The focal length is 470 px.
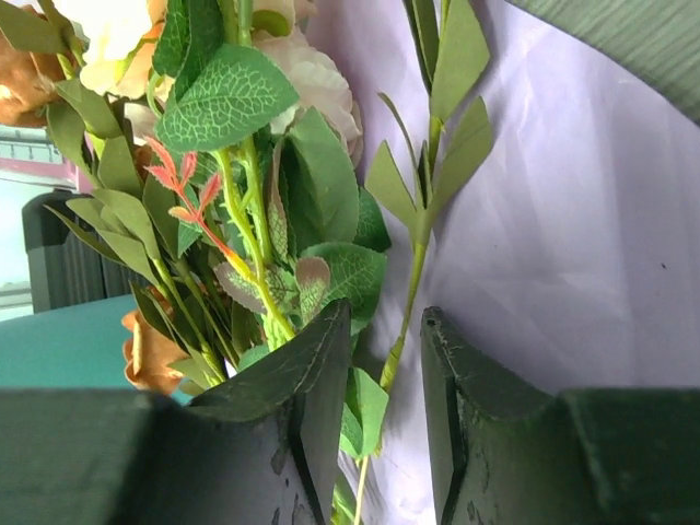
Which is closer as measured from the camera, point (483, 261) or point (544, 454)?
point (544, 454)

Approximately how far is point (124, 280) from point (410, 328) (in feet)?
1.100

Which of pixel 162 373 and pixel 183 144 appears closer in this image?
pixel 183 144

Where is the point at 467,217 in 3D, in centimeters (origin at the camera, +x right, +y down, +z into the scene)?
(3.3, -1.3, 13.1)

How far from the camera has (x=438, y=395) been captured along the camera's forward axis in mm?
95

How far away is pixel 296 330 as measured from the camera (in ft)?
0.515

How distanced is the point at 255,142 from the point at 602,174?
95 millimetres

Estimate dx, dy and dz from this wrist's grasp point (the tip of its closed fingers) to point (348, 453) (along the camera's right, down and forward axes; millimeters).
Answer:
(-11, 52, 22)

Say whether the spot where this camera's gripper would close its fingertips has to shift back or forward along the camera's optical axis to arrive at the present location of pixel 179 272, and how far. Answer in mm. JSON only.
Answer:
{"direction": "forward", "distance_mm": 44}

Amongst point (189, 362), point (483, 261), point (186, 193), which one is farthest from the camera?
point (189, 362)

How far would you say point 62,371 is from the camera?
0.969 ft

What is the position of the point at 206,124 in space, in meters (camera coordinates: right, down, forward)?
(-0.037, -0.036, 0.126)

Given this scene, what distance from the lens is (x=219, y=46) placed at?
13.1 centimetres

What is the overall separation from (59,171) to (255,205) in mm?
307

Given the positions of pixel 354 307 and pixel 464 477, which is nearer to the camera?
pixel 464 477

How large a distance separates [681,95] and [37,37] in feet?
0.642

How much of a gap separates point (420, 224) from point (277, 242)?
4.4 cm

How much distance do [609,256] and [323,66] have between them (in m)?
0.106

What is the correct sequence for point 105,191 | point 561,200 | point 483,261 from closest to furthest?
point 561,200 < point 483,261 < point 105,191

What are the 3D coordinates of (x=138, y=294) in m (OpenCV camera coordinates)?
(-0.085, 0.013, 0.198)

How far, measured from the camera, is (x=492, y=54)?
11.8 cm

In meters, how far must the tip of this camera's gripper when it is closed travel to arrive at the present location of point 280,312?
0.033

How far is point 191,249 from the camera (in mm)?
190

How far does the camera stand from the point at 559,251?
106 millimetres

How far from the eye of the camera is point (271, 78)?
0.123m

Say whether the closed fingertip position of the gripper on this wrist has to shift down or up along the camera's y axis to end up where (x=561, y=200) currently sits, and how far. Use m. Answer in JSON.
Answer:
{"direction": "up", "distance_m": 0.032}

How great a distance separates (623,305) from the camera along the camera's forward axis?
9.1 cm
